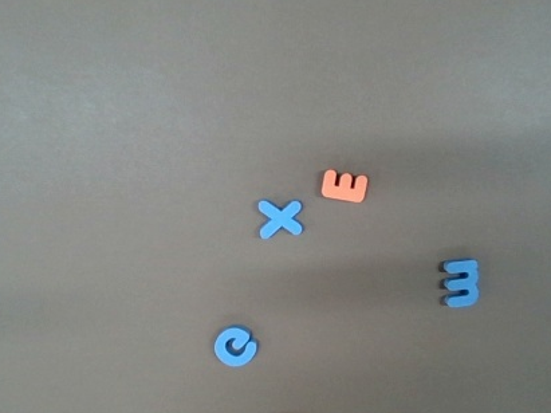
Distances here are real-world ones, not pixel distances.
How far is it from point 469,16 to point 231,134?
190 millimetres

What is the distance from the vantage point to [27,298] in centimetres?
40.4

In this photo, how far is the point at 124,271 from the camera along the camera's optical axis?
402 mm

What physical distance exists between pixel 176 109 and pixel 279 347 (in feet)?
0.661

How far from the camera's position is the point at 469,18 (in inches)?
15.08

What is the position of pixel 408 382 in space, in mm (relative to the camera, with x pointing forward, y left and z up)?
(417, -109, -145)

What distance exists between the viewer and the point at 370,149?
1.291ft

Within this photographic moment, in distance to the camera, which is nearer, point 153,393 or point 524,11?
point 524,11

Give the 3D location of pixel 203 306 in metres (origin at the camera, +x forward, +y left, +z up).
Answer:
(0.407, 0.057, -0.079)

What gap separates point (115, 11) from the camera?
14.92 inches

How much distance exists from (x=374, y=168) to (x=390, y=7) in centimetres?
11.4

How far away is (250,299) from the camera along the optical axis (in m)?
0.407

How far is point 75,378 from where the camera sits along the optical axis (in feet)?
1.354

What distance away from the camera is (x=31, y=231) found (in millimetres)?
397

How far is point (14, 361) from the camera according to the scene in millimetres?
410

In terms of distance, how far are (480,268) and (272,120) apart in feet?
0.652

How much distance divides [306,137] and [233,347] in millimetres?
174

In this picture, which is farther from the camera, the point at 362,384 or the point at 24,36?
the point at 362,384

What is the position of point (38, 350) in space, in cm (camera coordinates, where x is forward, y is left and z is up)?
(40.9, 19.2, -11.7)

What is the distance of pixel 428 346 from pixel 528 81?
21.5cm

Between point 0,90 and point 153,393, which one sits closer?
point 0,90
